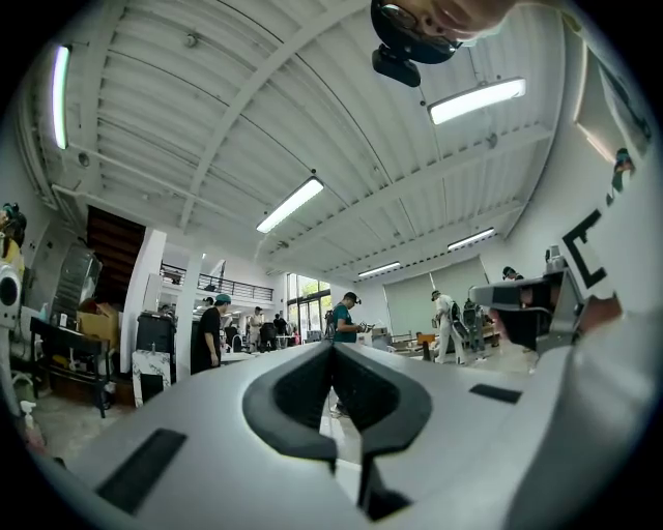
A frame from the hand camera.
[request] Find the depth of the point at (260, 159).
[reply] around 1.50 metres
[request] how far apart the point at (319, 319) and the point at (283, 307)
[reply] around 1.51 metres
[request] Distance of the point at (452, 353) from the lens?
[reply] around 3.25 metres
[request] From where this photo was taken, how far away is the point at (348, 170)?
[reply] around 1.77 metres
